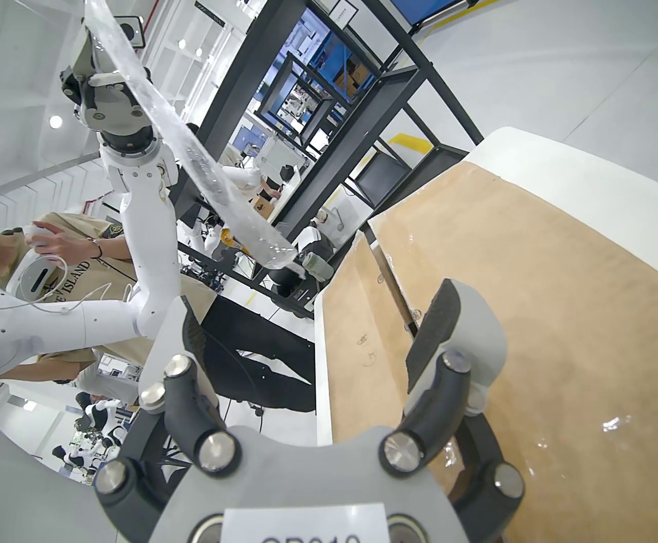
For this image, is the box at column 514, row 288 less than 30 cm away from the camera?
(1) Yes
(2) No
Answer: 1
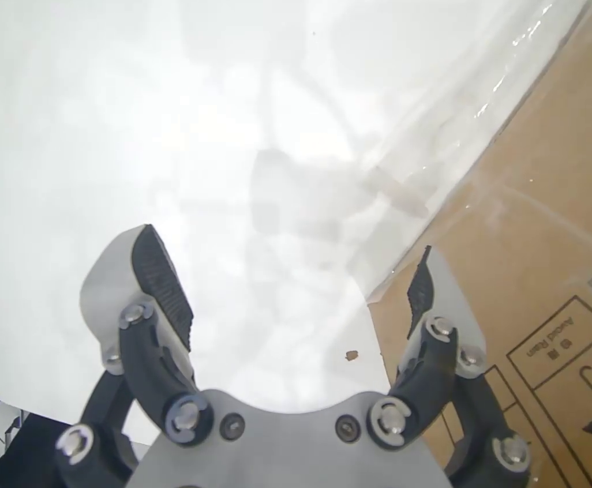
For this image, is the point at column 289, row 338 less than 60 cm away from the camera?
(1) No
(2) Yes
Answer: 2
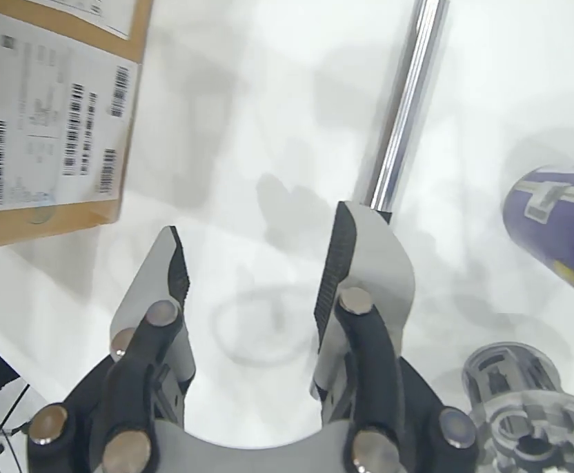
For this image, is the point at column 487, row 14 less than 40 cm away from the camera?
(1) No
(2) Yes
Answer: 2
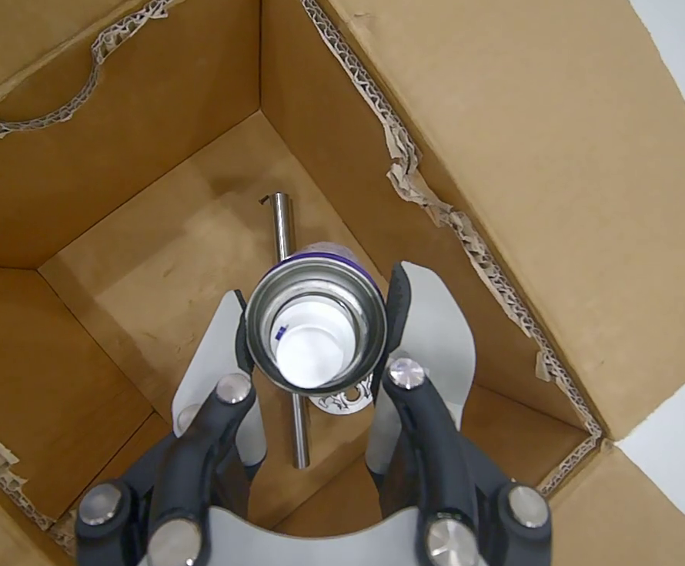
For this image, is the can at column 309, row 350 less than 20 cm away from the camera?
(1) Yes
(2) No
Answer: 1
